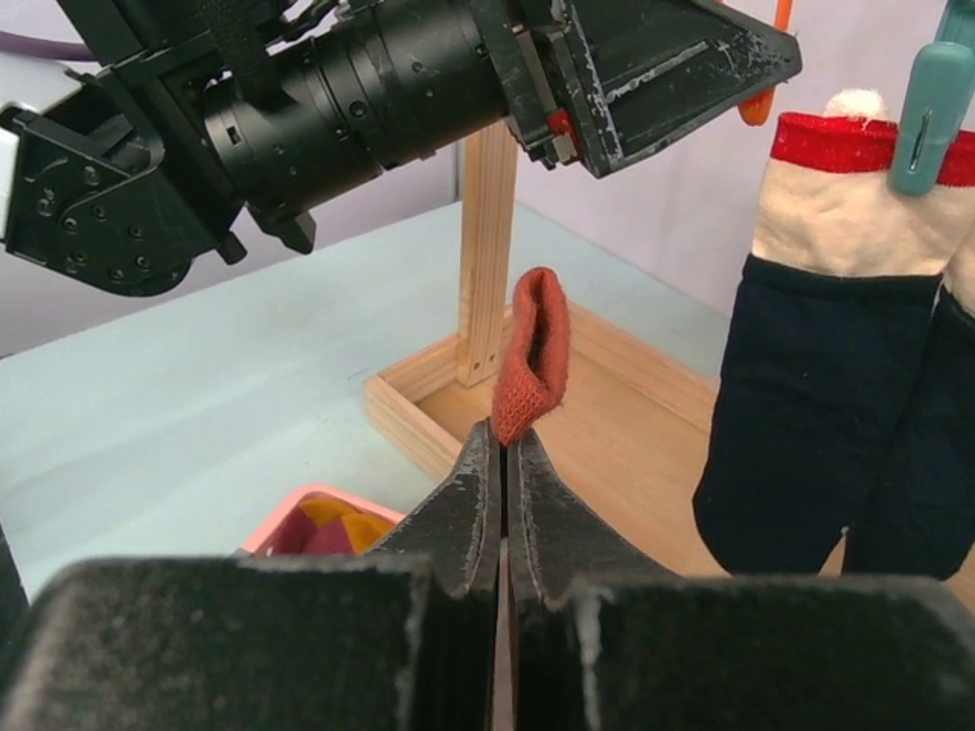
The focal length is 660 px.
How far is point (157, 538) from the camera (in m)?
0.507
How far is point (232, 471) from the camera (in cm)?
56.1
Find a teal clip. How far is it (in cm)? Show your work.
Location: (948, 69)
Edges: (908, 84), (968, 107)
Size in the image = sqrt((968 - 908)**2 + (107 - 84)**2) = 64 px
Physical size ~ 1.9 cm
Distance = focal length * physical size / size in the image = 660 * 1.9 / 64 = 19.6 cm
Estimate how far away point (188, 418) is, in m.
0.606
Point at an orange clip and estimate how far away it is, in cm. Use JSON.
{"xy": [754, 107], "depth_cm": 25.9}
